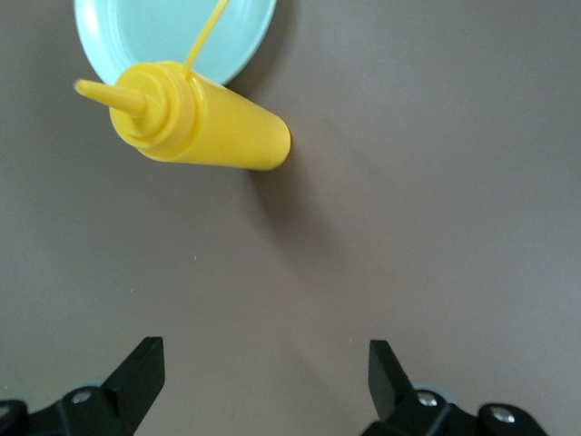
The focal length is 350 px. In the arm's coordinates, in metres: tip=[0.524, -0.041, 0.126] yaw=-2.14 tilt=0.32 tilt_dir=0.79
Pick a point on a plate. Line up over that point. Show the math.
Plate: at (123, 34)
Spot straight below the gripper: (326, 284)
Gap right in the picture ≈ -0.190 m
Gap up in the picture ≈ 0.226 m
Picture right, in the arm's axes = (cos(yaw), sin(yaw)) = (cos(-2.14), sin(-2.14)) = (-0.539, -0.842)
Picture up, in the arm's axes = (-sin(yaw), cos(yaw)) = (0.842, -0.539)
Move = gap right × picture right + gap up × picture up = -0.190 × (-0.539, -0.842) + 0.226 × (0.842, -0.539) = (0.293, 0.038) m
Target = tip + move = (0.524, -0.041) + (0.293, 0.038) = (0.817, -0.003) m
Distance to move = √(0.293² + 0.038²) = 0.295 m
Already lined up (within 0.02 m)? 0.295 ≥ 0.02, so no
